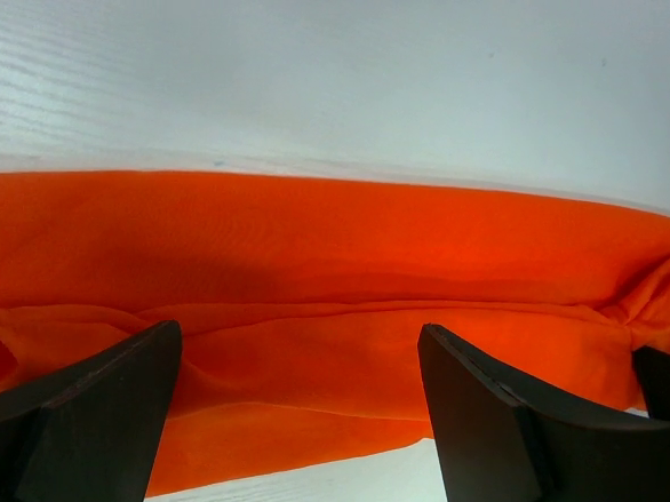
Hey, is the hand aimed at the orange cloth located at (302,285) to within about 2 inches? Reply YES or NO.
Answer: YES
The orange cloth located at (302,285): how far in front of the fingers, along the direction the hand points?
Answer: 1.7 inches from the fingertips.
